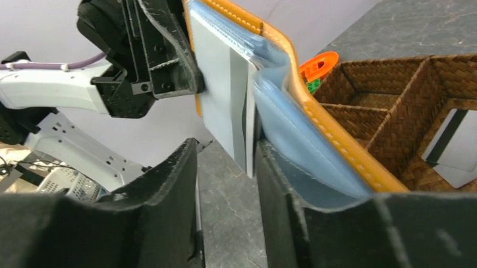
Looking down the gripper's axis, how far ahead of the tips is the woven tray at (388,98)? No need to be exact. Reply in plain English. Around 23 centimeters forward.
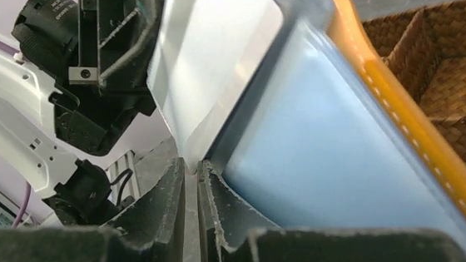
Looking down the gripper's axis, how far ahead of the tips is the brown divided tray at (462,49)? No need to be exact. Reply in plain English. Around 25 centimeters forward.
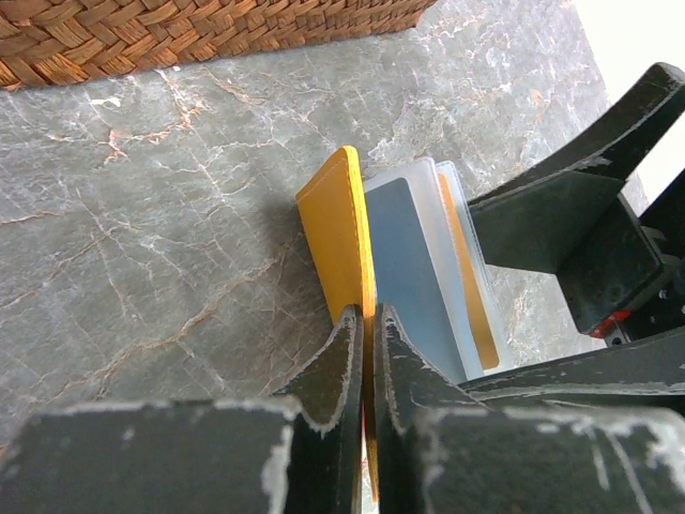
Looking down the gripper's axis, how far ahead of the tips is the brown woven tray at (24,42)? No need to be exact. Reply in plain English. Around 5 centimeters forward.
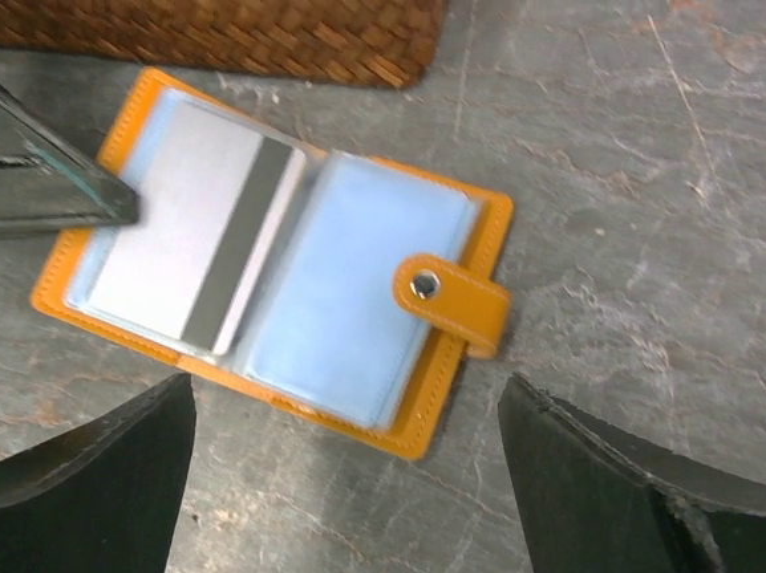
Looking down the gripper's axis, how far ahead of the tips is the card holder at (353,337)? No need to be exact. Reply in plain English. Around 4 centimeters forward.
